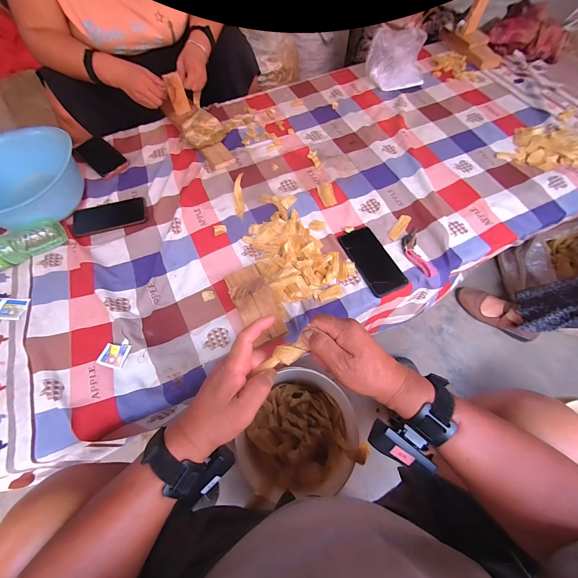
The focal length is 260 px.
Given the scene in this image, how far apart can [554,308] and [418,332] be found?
32.9cm

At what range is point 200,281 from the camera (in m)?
0.551

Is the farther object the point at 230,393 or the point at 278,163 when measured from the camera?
the point at 278,163

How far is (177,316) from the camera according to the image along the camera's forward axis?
0.520 meters

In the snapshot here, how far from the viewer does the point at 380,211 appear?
0.614 m

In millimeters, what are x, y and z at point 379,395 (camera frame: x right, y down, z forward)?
(96, 113, 280)

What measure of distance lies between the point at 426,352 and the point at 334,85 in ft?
2.906

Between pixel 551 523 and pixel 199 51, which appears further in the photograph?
pixel 199 51

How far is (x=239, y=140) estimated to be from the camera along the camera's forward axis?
727 millimetres

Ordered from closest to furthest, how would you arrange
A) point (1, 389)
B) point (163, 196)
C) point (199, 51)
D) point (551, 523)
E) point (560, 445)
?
point (551, 523) < point (560, 445) < point (1, 389) < point (163, 196) < point (199, 51)

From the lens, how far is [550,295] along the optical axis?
696mm

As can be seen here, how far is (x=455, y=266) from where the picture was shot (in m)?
0.561

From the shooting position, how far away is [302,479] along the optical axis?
566 mm

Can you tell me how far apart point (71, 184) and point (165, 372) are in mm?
493

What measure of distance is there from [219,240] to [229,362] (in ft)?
1.200

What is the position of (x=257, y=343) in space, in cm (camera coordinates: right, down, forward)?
(-5.6, 9.7, 46.4)

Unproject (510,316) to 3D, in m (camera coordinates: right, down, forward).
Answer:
(0.667, 0.084, 0.792)

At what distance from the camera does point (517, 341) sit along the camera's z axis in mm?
824

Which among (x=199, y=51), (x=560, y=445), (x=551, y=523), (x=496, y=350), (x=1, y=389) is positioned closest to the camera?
(x=551, y=523)

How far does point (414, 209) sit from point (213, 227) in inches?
18.37

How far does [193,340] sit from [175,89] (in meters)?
0.647

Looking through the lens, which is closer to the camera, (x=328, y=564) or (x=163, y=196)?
(x=328, y=564)

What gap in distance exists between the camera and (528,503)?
22.8 cm
